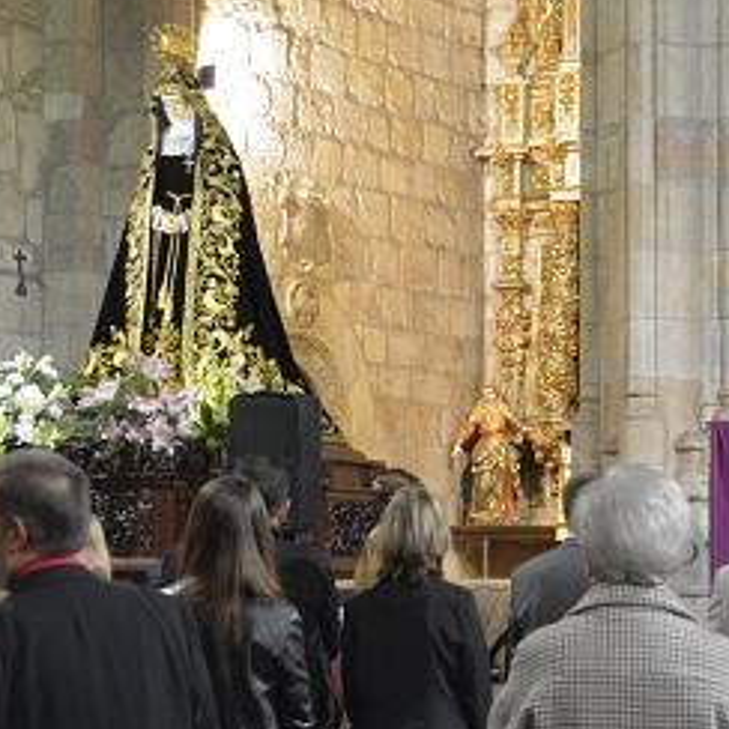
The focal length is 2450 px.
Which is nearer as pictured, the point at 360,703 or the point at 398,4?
the point at 360,703

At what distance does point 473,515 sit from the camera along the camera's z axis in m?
17.5

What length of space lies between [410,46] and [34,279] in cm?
454

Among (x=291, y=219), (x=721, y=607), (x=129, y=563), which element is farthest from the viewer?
(x=291, y=219)

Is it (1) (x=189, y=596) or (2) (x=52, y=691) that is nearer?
(2) (x=52, y=691)

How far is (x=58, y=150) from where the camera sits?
47.7 ft

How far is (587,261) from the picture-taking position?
39.0 ft

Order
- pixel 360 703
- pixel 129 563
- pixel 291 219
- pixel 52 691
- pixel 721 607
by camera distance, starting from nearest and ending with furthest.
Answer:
1. pixel 52 691
2. pixel 721 607
3. pixel 360 703
4. pixel 129 563
5. pixel 291 219

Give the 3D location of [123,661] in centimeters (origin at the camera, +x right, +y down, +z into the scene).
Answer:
(-38, 48, 394)

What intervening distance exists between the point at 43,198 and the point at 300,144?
2352mm

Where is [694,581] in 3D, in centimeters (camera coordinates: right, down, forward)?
(151, 99, 1115)

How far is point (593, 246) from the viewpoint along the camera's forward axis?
11945 mm

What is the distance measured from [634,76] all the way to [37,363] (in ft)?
10.3

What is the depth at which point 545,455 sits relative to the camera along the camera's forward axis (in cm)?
1788

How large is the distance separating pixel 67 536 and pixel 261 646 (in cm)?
128

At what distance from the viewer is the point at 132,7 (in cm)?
1473

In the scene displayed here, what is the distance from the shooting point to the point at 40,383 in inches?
465

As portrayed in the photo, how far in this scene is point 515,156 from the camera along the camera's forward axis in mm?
18509

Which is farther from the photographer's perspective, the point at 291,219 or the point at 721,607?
the point at 291,219

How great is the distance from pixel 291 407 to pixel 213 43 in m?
5.85

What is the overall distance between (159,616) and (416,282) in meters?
13.9

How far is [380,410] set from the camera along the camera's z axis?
17.2 m

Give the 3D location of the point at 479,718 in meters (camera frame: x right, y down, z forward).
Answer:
(0.31, 0.94, 6.51)
